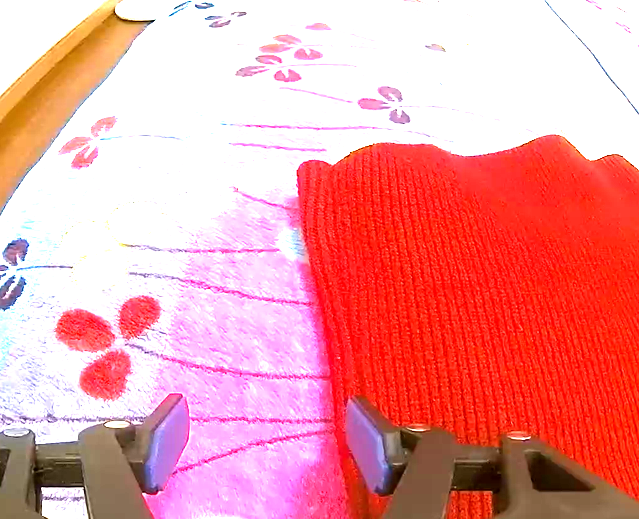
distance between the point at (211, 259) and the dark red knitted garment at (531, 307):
7.2 in
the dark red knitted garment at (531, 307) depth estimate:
9.2 in
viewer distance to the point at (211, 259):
10.2 in
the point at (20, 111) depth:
45.5 in
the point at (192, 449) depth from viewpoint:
7.4 in
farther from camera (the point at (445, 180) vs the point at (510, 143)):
the point at (510, 143)
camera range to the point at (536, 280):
9.6 in
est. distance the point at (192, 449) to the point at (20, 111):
55.5 in
